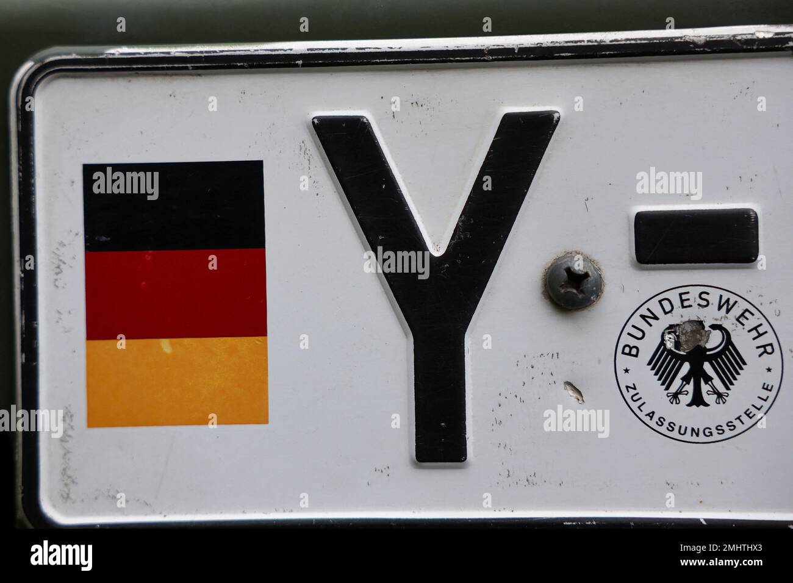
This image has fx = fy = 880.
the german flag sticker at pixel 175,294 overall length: 2 in
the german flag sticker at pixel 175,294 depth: 8 in
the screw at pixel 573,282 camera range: 8 in
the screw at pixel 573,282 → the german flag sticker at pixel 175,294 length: 3 in
